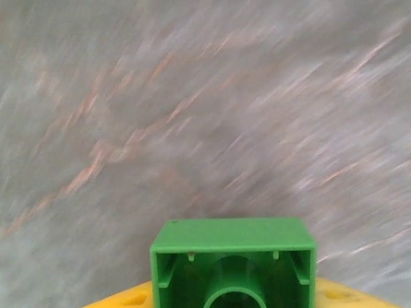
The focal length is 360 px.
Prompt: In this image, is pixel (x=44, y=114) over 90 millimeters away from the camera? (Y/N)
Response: Y

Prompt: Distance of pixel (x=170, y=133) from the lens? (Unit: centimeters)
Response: About 12.1 centimeters

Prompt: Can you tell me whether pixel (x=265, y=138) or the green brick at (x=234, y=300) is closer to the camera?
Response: The green brick at (x=234, y=300)

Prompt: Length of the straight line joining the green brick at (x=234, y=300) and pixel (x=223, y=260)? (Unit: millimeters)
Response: About 10 millimeters

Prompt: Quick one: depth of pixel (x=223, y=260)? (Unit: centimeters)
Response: About 7.9 centimeters

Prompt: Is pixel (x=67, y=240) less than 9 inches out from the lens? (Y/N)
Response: Y

